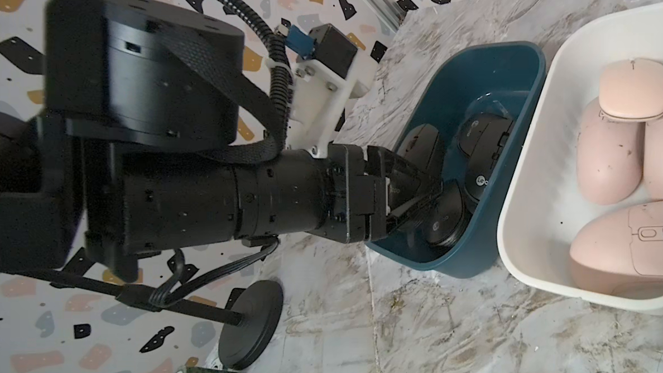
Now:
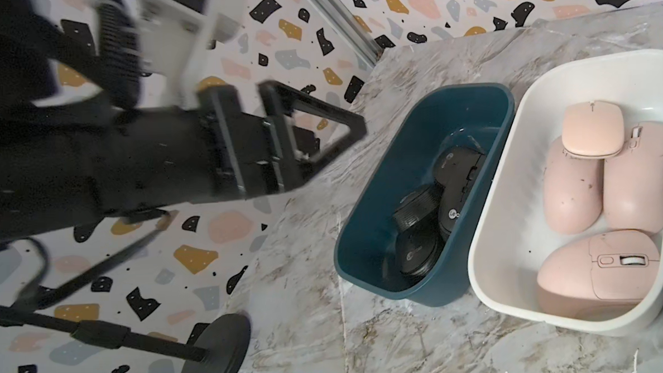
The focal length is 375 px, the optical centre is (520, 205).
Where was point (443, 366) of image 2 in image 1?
[471, 338]
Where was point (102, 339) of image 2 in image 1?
[146, 302]
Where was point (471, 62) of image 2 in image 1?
[497, 22]
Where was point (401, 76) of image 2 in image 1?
[425, 39]
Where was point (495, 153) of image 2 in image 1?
[524, 118]
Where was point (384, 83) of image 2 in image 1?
[408, 47]
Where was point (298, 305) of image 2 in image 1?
[327, 273]
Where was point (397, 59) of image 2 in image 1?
[420, 22]
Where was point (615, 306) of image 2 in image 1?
[658, 283]
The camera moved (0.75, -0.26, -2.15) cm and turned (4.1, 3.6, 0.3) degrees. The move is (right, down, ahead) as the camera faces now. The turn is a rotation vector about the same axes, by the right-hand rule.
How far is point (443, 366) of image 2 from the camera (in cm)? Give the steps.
Same point in image 1: (471, 338)
Lens distortion: small, but non-square pixels can throw off triangulation
Estimated depth ≈ 35.8 cm
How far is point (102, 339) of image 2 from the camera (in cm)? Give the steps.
Same point in image 1: (146, 302)
Lens distortion: small, but non-square pixels can throw off triangulation
Estimated depth ≈ 41.7 cm
